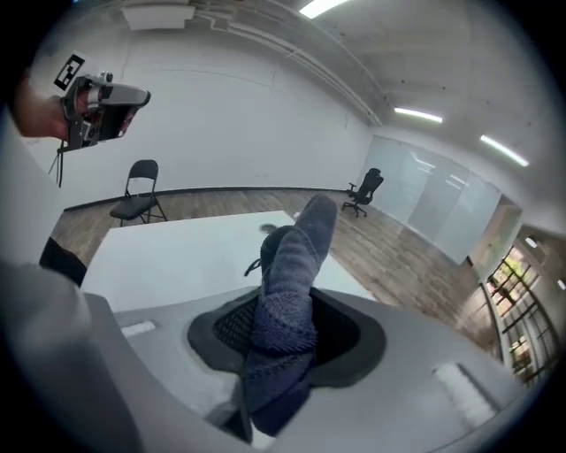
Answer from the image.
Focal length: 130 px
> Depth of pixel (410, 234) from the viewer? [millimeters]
Depth: 2649 millimeters.
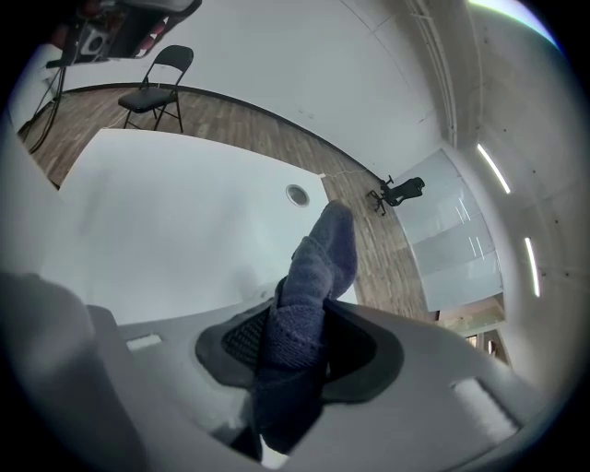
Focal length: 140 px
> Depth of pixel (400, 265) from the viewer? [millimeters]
Depth: 2424 millimeters.
